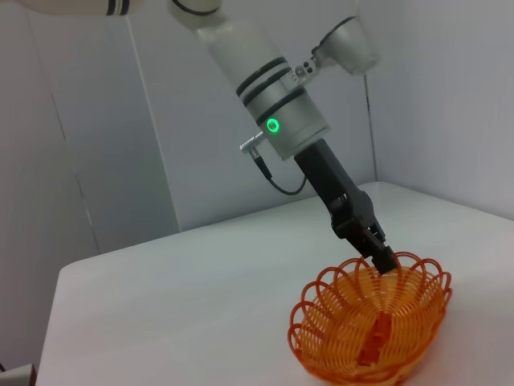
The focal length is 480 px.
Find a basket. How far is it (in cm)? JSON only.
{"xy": [368, 326], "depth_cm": 42.9}
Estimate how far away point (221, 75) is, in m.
0.829
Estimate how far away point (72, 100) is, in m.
1.048
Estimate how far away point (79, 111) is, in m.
1.056
